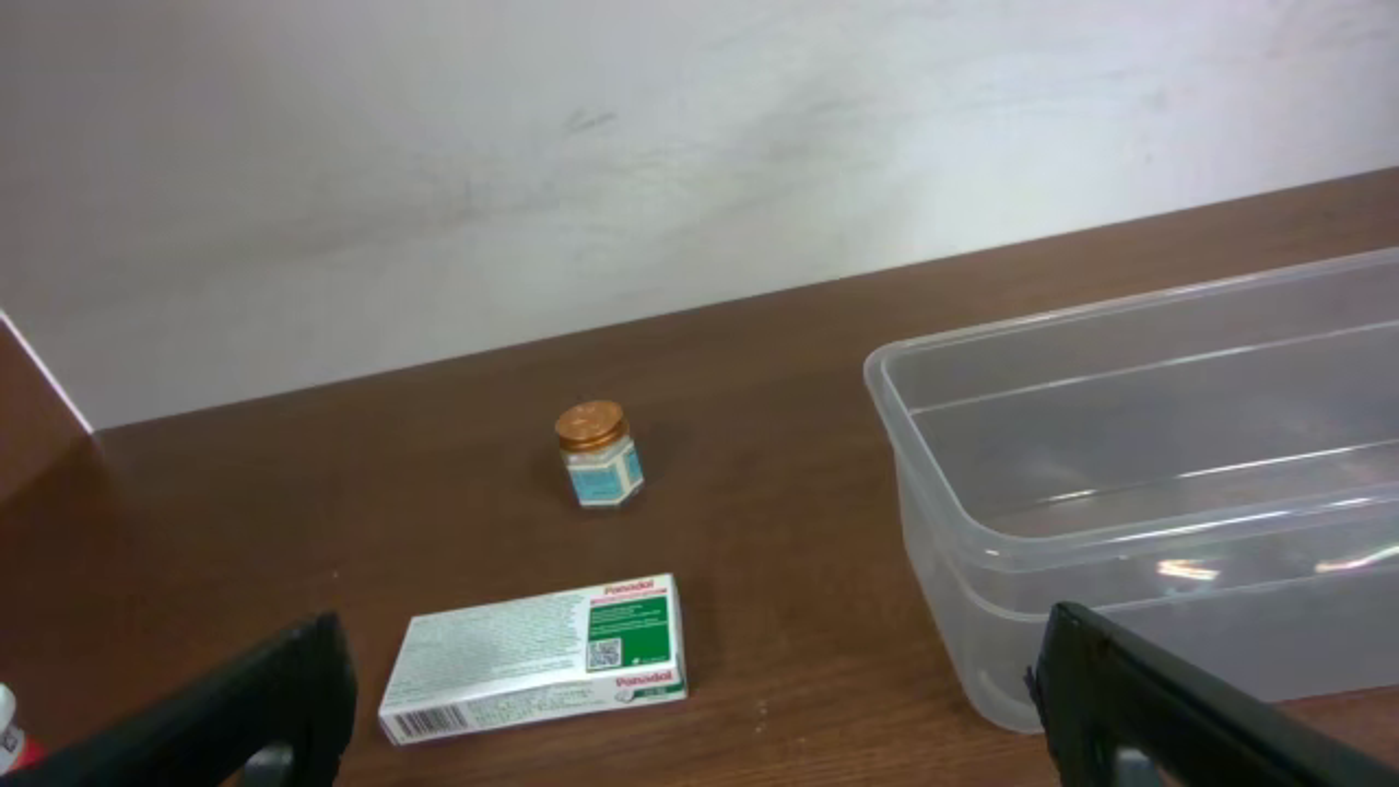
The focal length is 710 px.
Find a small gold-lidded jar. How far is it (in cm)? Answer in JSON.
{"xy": [595, 433], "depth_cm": 38.9}
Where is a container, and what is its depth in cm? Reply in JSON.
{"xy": [1144, 438], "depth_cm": 32.4}
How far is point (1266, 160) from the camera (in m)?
0.599
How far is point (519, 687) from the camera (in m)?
0.279
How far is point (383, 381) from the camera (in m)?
0.625
